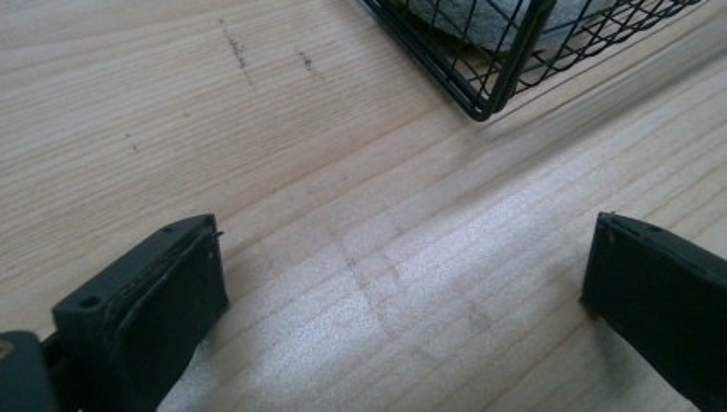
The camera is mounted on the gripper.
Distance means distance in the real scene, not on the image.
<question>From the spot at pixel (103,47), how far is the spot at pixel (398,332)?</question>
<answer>Approx. 5.7 inches.</answer>
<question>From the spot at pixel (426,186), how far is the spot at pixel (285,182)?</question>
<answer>Approx. 1.6 inches.</answer>
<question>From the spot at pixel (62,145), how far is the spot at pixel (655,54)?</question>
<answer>Approx. 8.0 inches.</answer>
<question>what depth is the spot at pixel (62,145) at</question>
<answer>Approx. 4.6 inches.</answer>
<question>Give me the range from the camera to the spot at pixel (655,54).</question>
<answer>Approx. 5.2 inches.</answer>
